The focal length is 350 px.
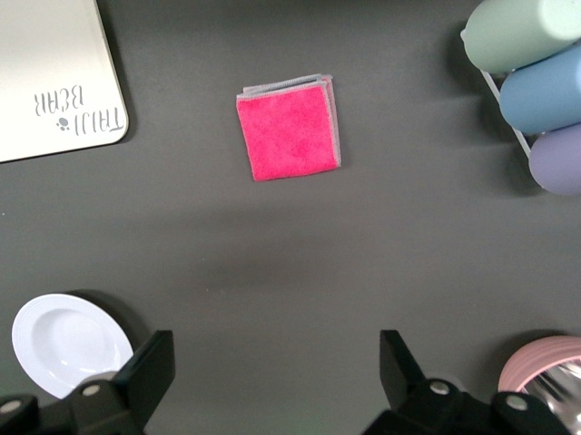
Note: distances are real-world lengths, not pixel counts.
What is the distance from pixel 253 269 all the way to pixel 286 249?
6.2cm

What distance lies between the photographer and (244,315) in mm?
563

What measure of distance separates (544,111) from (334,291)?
34.1 cm

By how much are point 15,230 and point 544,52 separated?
74.9 cm

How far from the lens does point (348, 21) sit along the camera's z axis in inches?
16.79

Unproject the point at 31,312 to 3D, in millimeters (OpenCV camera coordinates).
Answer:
(-437, 156, 579)

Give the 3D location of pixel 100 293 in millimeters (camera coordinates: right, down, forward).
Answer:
(-326, 126, 589)

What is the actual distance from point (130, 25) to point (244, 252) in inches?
13.60

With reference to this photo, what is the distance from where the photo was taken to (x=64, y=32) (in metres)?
0.472

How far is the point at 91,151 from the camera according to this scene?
517mm

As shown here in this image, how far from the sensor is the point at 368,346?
55.0cm

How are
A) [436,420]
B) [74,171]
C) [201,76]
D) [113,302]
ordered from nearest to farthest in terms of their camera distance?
1. [436,420]
2. [201,76]
3. [74,171]
4. [113,302]

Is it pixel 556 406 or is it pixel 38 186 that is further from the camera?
pixel 38 186

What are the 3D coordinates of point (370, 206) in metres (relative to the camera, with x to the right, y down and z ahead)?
(0.107, -0.018, 0.488)

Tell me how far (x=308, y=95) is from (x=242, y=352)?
1.367 ft

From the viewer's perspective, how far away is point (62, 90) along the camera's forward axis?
495 millimetres

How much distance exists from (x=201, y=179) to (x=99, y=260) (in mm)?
231

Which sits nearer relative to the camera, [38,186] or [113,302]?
[38,186]

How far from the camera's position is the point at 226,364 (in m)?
0.595

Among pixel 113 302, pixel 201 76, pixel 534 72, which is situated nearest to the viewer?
pixel 534 72

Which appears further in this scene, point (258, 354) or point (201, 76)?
point (258, 354)

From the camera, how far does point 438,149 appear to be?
1.494 feet

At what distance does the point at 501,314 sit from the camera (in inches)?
20.01
